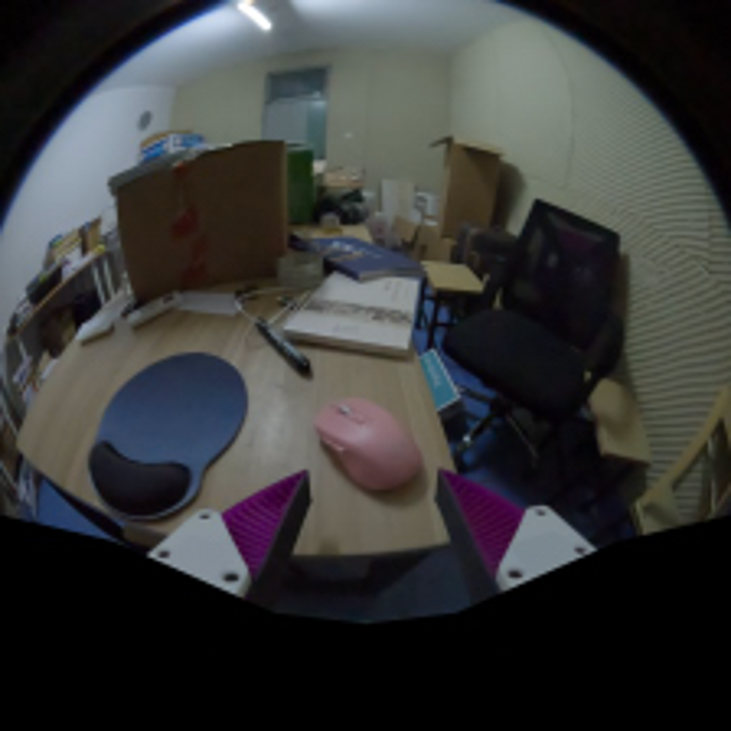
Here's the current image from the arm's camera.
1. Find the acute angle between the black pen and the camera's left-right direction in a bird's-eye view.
47°
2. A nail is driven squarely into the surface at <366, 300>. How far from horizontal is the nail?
88°
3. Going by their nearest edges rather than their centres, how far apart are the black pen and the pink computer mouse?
78mm
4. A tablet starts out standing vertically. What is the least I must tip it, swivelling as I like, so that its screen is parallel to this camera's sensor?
40°
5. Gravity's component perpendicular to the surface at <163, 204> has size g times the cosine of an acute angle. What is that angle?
87°
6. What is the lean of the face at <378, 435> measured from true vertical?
88°
